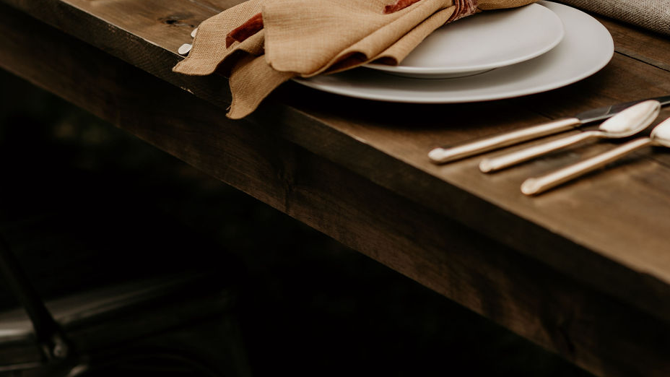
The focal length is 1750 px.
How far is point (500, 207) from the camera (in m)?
1.184
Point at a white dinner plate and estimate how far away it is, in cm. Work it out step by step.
Location: (494, 82)
Edges: (298, 82), (612, 49)
Size in pixels = √((612 - 298)² + (82 - 49)²) = 316 px
Physical size ≈ 24.1 cm
Distance from the camera = focal length · physical size / size in pixels = 1750 · 24.1 / 316 = 133.5 cm
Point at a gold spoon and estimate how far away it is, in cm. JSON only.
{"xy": [660, 134], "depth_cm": 126.7}
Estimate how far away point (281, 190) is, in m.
1.411
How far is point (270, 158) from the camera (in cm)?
141.3
